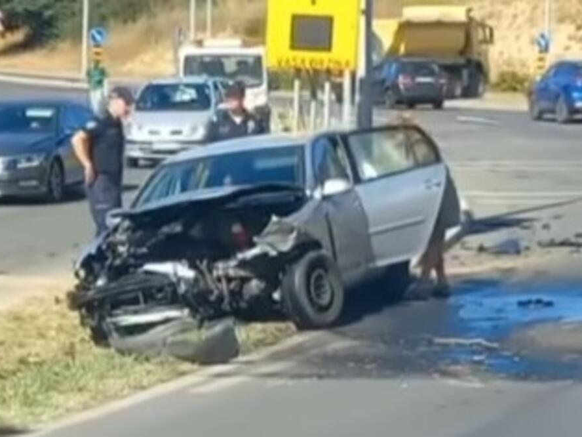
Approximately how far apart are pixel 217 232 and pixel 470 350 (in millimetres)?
2387

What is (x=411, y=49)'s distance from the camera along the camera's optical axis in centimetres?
7790

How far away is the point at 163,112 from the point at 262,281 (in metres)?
23.4

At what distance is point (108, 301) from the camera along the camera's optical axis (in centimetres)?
1652

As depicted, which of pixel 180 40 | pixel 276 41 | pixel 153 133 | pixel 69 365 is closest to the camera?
pixel 69 365

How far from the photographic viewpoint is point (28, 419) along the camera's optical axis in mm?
13140

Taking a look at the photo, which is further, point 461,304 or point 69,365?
point 461,304

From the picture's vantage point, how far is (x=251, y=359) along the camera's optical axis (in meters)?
15.8

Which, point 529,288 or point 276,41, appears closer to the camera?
point 529,288

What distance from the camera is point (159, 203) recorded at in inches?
696

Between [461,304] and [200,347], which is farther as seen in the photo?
[461,304]

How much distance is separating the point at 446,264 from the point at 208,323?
654 cm

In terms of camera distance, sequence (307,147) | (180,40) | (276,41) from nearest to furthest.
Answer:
(307,147), (276,41), (180,40)

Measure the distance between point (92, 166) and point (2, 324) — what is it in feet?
11.3

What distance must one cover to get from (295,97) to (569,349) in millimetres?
16649

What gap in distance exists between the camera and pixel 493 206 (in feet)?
99.4

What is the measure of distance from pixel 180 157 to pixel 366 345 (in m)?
3.80

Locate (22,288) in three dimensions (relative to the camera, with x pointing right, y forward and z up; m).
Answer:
(-2.47, 20.77, -0.64)

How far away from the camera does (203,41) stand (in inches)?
2198

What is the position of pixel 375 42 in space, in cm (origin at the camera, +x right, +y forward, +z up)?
(112, 3021, 235)

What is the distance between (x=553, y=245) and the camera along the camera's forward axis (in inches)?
957

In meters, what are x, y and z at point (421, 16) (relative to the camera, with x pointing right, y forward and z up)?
(4.57, 79.40, 7.10)

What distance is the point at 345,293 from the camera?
18.5 m
